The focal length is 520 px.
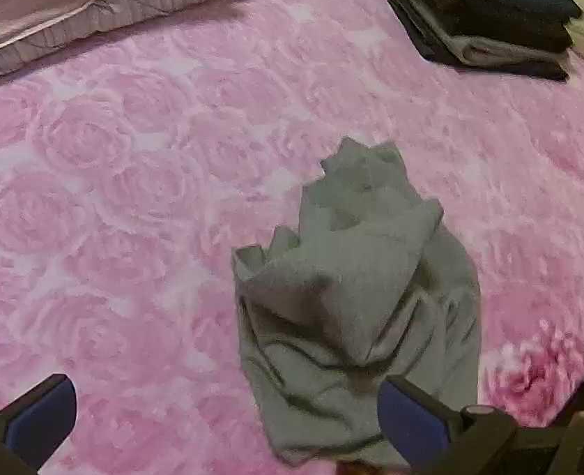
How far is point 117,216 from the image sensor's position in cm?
55.3

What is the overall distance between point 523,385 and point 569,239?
0.843ft

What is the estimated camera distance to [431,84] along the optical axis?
802 mm

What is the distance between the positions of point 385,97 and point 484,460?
2.397 ft

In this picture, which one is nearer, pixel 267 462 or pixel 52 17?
pixel 267 462

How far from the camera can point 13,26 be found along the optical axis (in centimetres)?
59.9

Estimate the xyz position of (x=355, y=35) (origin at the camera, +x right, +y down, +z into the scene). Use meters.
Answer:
(0.114, -0.344, 0.838)

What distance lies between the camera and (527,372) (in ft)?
1.762

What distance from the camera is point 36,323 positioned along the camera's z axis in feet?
1.523

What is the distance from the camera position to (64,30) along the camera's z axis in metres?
0.655

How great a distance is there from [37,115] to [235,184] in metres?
0.288

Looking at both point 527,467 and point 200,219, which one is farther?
point 200,219

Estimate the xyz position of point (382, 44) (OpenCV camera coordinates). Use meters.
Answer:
(0.160, -0.328, 0.839)

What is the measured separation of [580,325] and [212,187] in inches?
19.70

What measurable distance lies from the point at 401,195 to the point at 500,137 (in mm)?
259

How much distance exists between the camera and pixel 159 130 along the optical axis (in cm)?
63.9

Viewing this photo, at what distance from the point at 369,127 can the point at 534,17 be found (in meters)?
0.401

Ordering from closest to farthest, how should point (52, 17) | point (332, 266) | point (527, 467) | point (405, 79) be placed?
point (527, 467) < point (332, 266) < point (52, 17) < point (405, 79)

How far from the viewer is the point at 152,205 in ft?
1.872

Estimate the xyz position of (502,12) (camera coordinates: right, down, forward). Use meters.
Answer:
(0.361, -0.377, 0.763)

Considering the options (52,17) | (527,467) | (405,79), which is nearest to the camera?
(527,467)

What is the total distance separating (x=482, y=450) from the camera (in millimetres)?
82

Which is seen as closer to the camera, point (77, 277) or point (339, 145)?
point (77, 277)
